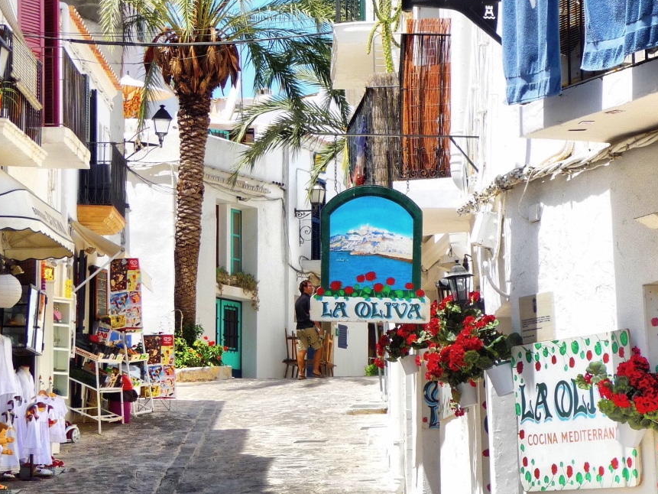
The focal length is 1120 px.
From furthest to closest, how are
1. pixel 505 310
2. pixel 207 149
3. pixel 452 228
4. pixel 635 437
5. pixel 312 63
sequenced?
pixel 207 149
pixel 312 63
pixel 452 228
pixel 505 310
pixel 635 437

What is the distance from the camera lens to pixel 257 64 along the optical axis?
24.6 m

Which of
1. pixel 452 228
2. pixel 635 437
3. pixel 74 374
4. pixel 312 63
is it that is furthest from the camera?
pixel 312 63

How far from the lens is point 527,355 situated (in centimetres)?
819

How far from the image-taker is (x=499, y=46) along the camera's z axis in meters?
9.04

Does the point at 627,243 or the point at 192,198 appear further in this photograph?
the point at 192,198

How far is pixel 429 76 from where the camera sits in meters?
12.2

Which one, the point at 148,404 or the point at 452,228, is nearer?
the point at 452,228

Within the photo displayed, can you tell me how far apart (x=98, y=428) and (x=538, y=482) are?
11421 mm

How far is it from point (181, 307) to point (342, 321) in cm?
1645

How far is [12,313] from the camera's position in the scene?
1455 cm

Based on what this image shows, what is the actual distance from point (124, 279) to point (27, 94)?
22.7 feet

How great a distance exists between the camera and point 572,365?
7.43 m

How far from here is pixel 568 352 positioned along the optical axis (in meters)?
7.49

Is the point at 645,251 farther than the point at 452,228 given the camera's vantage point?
No

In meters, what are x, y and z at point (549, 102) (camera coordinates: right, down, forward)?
(1.37, -0.90, 6.95)

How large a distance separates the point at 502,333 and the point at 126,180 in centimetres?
1504

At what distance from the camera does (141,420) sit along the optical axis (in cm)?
1888

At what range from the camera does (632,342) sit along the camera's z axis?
6730 millimetres

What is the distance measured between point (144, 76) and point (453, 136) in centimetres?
1680

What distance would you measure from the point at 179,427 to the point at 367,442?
3.24 metres

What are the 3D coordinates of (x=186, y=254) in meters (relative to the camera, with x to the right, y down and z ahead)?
(-3.19, 0.16, 25.11)

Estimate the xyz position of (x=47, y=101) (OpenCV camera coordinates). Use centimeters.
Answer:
(-375, -194, 1495)
